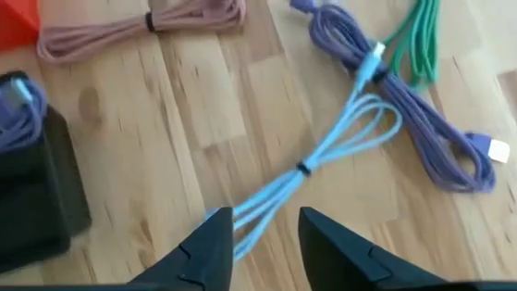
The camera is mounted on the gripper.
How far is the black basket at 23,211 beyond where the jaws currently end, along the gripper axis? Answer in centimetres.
Around 10.4 cm forward.
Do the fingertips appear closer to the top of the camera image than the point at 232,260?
Yes.
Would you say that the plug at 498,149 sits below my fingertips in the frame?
No.
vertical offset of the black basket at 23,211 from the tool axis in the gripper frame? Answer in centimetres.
It's 5.6 cm down in the gripper's frame.
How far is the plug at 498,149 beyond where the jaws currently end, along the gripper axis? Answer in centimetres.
Around 10.2 cm forward.
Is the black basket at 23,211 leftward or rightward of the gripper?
Left, as far as I can tell.
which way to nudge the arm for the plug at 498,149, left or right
Going by the photo, right.
